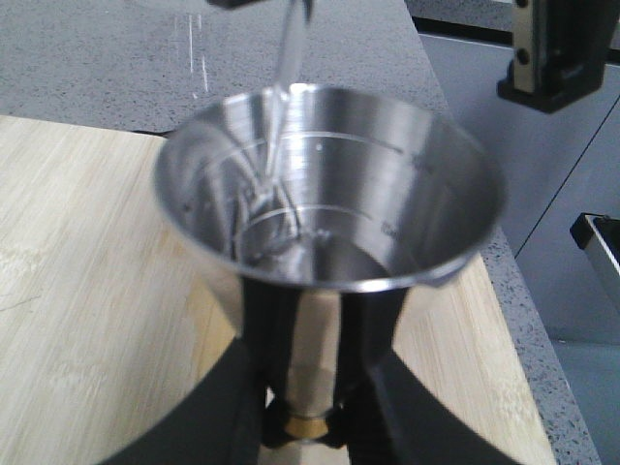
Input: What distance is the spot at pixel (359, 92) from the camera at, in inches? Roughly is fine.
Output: 4 in
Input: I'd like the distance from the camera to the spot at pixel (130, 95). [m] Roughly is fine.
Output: 0.36 m
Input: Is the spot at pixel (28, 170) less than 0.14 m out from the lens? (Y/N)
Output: N
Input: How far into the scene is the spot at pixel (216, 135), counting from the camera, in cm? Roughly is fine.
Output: 10 cm
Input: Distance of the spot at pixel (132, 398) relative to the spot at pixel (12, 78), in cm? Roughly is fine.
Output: 28 cm
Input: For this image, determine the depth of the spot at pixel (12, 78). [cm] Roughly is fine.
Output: 35 cm
